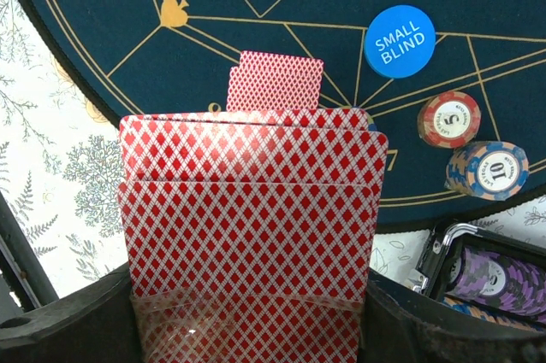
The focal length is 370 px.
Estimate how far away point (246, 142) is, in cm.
9.0
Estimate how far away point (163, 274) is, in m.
0.100
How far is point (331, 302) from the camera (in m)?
0.098
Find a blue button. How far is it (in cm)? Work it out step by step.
Location: (401, 30)
Edge pixels: (364, 41), (435, 41)
Size in pixels = 435 − 364 = 71 px
Actual size ≈ 5.0 cm
Depth = focal length × actual size ÷ size in pixels = 370 × 5.0 ÷ 71 = 26.1 cm
